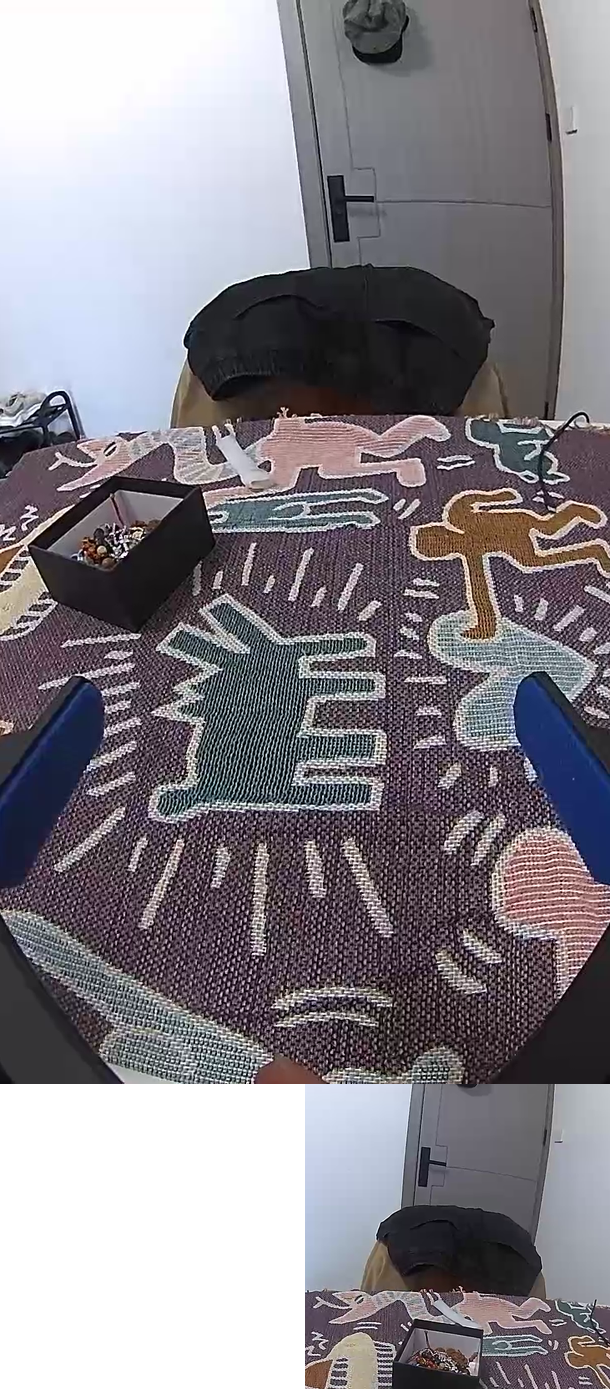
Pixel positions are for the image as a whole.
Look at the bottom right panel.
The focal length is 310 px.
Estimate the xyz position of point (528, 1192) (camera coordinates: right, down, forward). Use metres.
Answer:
(0.462, -0.301, 1.985)

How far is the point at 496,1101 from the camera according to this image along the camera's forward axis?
178.6cm

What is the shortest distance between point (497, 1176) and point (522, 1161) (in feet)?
0.654

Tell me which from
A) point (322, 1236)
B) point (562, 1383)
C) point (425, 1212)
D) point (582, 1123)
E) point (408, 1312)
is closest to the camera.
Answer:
point (562, 1383)

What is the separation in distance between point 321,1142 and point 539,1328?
1573 millimetres

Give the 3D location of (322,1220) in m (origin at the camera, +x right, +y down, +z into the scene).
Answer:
(-0.789, -0.123, 1.711)

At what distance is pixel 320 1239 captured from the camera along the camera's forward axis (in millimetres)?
1731

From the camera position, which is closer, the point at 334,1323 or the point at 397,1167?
the point at 334,1323

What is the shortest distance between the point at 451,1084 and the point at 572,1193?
932mm

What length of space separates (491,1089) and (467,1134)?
342 mm

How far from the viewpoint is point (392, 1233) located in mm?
796

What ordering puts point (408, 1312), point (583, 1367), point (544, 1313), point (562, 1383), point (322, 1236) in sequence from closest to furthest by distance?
1. point (562, 1383)
2. point (583, 1367)
3. point (408, 1312)
4. point (544, 1313)
5. point (322, 1236)

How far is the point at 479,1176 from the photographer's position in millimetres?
1880

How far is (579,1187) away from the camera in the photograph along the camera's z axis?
159.9 centimetres

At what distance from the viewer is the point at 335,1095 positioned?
1560 millimetres

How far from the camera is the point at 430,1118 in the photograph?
171.9 cm

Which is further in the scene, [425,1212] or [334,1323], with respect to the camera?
[425,1212]

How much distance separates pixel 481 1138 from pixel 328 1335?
160.9 cm

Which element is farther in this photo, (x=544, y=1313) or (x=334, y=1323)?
(x=544, y=1313)

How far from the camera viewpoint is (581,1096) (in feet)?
5.119

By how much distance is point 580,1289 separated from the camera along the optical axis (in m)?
1.519

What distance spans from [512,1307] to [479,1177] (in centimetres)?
133.5

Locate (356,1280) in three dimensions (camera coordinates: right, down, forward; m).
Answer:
(-0.635, 0.263, 1.855)
